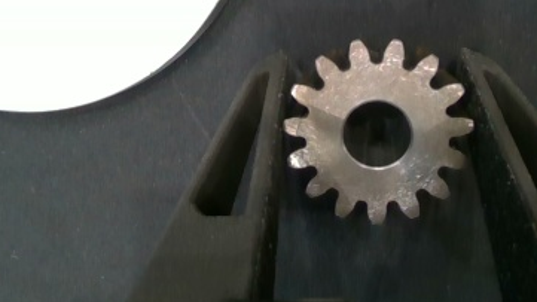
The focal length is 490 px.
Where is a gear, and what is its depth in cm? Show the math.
Pixel: (371, 82)
Edges: (362, 201), (396, 41)
Span in pixels = sqrt((396 - 362)^2 + (201 - 41)^2) = 164 px
True span: about 3.9 cm
Distance from the camera = focal length * true span / span in pixels = 490 * 3.9 / 164 = 11.7 cm
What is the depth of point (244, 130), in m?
0.099
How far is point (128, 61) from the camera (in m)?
0.130
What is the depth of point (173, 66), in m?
0.136
